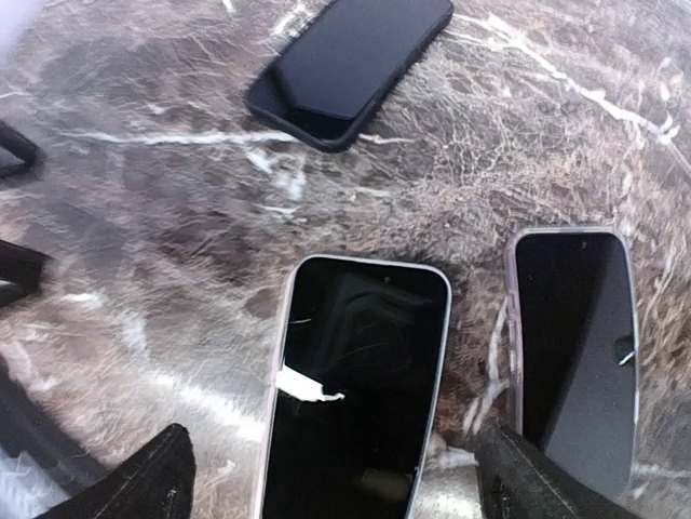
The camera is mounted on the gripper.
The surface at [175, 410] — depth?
~178 mm
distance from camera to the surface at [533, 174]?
~183 mm
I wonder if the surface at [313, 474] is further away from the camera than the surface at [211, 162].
no
